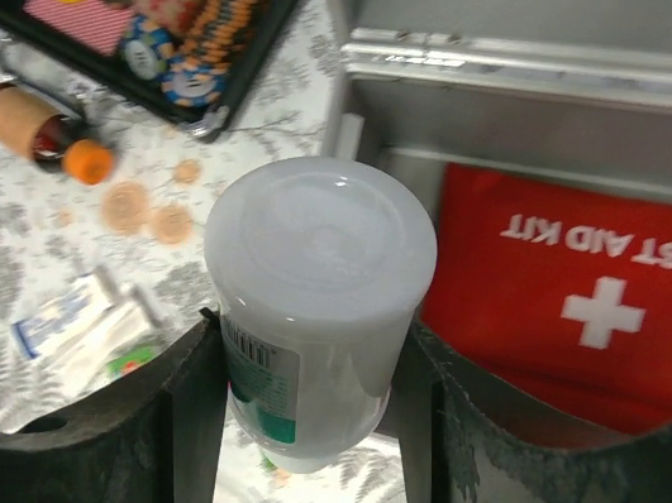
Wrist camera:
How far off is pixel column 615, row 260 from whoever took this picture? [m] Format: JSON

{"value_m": 0.284}

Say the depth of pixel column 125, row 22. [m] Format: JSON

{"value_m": 0.380}

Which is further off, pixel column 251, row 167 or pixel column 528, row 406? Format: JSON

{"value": "pixel column 251, row 167"}

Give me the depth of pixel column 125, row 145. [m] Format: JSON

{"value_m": 0.396}

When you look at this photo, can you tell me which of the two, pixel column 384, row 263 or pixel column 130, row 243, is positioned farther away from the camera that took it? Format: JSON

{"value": "pixel column 130, row 243"}

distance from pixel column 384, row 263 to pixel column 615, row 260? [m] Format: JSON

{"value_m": 0.226}

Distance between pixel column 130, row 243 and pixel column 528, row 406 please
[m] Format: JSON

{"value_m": 0.352}

